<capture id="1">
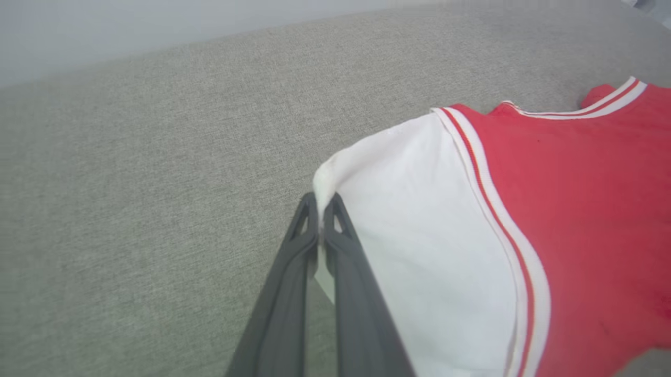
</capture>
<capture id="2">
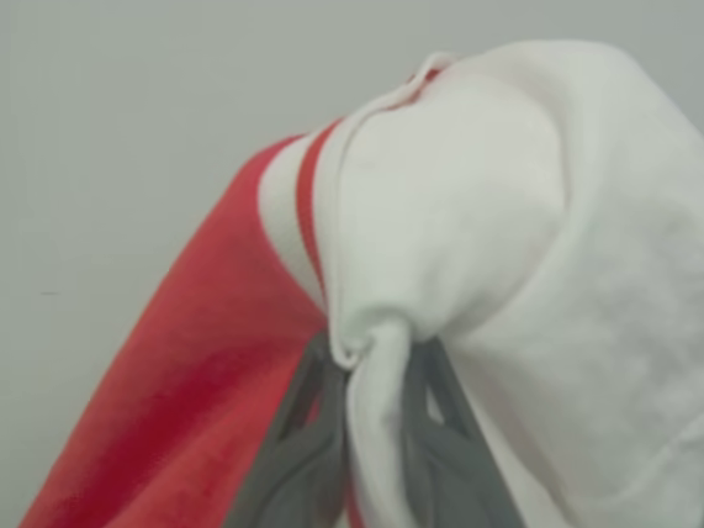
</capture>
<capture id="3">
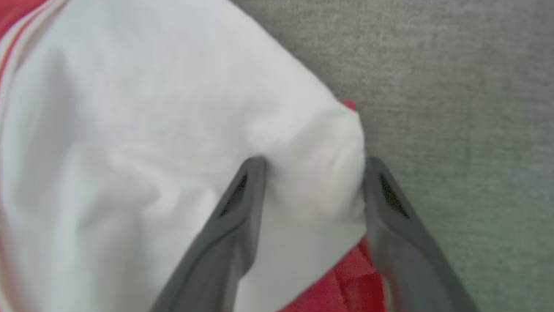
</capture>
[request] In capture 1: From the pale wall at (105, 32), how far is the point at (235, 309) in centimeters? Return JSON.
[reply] {"result_cm": 42.5}
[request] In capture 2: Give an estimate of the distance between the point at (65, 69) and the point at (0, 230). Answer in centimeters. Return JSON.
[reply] {"result_cm": 10.7}
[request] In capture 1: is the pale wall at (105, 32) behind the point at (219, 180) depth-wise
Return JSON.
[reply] {"result": true}
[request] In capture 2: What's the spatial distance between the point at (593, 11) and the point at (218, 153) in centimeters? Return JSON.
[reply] {"result_cm": 29.5}
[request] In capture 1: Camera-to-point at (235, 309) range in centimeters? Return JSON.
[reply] {"result_cm": 13.5}
